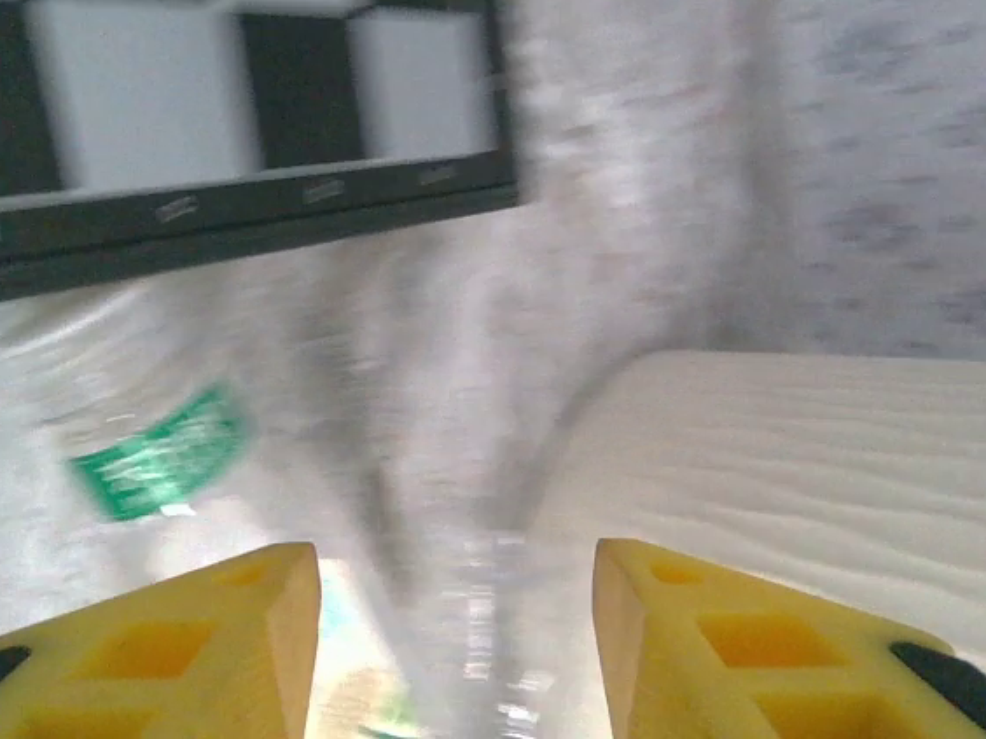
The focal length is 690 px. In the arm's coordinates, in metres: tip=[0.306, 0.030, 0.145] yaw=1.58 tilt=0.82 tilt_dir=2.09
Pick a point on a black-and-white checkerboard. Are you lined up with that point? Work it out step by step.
Black-and-white checkerboard: at (79, 49)
Going straight down, the gripper lands at: (197, 452)
Gap right in the picture ≈ -0.019 m
Gap up in the picture ≈ 0.088 m
Picture right, in the arm's axes = (cos(yaw), sin(yaw)) = (cos(1.58), sin(1.58)) = (-0.009, 1.000)
Picture up, in the arm's axes = (-sin(yaw), cos(yaw)) = (-1.000, -0.009)
Move = gap right × picture right + gap up × picture up = -0.019 × (-0.009, 1.000) + 0.088 × (-1.000, -0.009) = (-0.088, -0.020) m
New position = tip + move = (0.306, 0.030) + (-0.088, -0.020) = (0.218, 0.010) m
Distance to move = √((-0.088)² + (-0.020)²) = 0.090 m
Lined up (within 0.02 m)? 0.090 ≥ 0.02, so no
